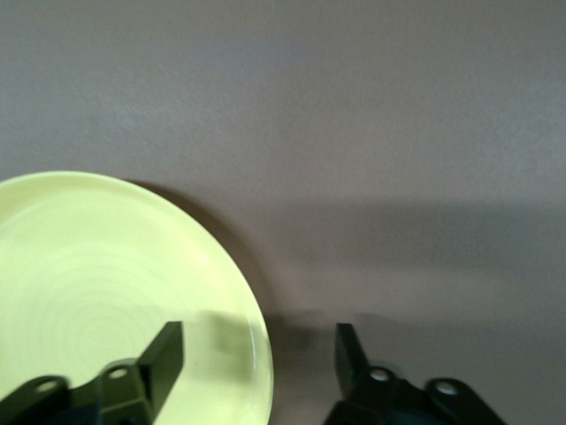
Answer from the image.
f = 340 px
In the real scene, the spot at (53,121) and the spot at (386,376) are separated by 18.7 cm, point to point.
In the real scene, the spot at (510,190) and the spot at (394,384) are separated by 10.7 cm, point to point.
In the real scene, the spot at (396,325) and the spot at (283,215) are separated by 7.7 cm, point to point.
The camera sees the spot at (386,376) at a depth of 10.9 cm.
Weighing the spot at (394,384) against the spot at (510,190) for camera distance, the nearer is the spot at (394,384).
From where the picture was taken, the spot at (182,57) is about 16.1 cm away.
